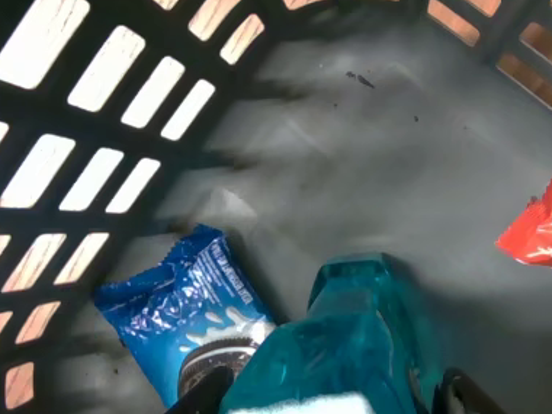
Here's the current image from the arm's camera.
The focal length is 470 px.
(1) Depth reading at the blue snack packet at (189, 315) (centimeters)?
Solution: 18.6 cm
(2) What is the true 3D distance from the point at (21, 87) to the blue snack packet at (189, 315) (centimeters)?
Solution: 10.1 cm
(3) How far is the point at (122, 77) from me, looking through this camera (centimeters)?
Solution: 14.0 cm
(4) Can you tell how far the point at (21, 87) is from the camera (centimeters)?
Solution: 11.8 cm
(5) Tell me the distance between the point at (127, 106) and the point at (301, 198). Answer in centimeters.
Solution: 7.6 cm
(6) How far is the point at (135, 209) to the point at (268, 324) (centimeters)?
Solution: 6.9 cm
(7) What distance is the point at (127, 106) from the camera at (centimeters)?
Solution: 15.0 cm
